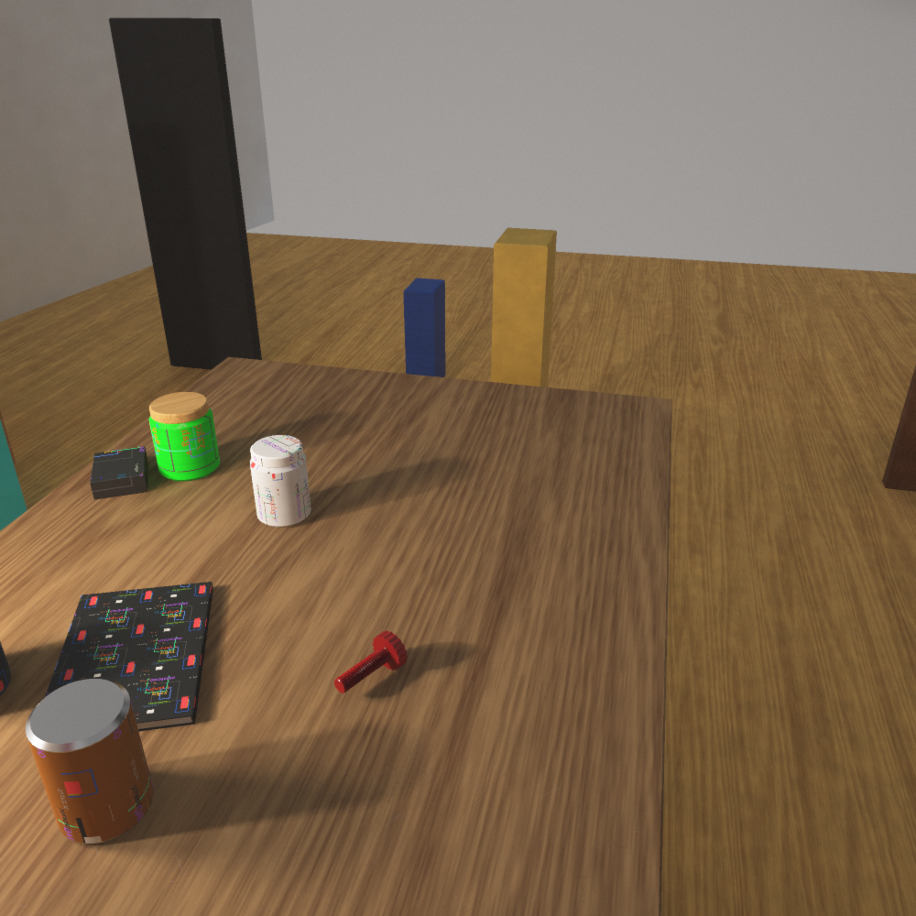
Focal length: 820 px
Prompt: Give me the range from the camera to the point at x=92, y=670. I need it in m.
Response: 0.80

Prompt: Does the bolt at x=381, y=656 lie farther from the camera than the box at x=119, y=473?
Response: No

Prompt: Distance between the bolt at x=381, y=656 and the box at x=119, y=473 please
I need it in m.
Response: 0.52

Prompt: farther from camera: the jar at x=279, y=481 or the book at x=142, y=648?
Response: jar

